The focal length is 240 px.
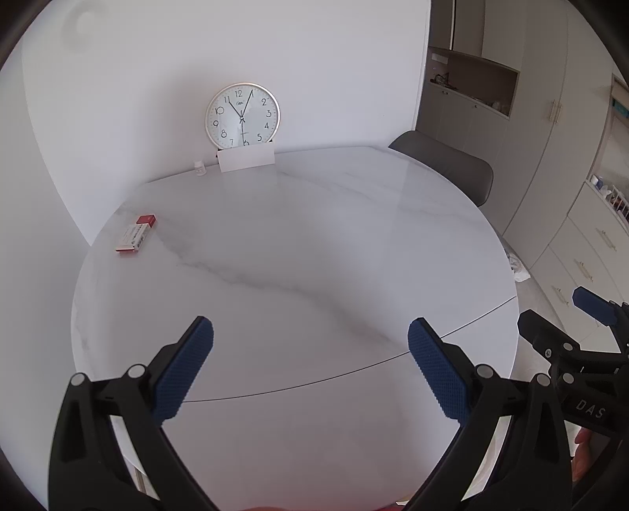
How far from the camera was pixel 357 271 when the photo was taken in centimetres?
49.1

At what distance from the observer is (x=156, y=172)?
753mm

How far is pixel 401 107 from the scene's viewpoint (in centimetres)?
84.2

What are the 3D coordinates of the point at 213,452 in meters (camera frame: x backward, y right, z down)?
(-0.253, -0.146, 0.296)

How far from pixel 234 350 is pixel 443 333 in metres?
0.38

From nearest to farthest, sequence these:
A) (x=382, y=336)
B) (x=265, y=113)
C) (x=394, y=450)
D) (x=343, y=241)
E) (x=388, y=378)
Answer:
(x=394, y=450)
(x=388, y=378)
(x=382, y=336)
(x=343, y=241)
(x=265, y=113)

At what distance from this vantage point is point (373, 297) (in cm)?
44.8

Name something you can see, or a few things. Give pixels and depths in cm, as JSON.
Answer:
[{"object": "small white bottle", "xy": [199, 168], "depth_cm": 74.8}, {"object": "white card", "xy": [246, 159], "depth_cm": 76.0}, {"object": "white marble table", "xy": [299, 252], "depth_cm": 52.4}, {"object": "round clock", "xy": [242, 115], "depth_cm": 69.1}, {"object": "grey chair", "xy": [448, 165], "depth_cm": 81.4}]

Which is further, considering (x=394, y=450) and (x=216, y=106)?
(x=216, y=106)

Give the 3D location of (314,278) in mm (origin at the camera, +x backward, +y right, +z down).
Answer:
(-479, 8, 44)

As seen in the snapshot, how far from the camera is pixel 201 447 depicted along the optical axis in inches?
10.05

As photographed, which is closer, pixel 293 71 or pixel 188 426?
pixel 188 426

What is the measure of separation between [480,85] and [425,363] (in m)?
2.82

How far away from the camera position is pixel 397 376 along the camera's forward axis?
344mm

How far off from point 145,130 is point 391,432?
41.64 inches

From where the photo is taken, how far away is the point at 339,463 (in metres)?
0.25

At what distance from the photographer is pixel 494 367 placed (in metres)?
0.33

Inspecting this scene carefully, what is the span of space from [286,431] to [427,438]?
221 millimetres
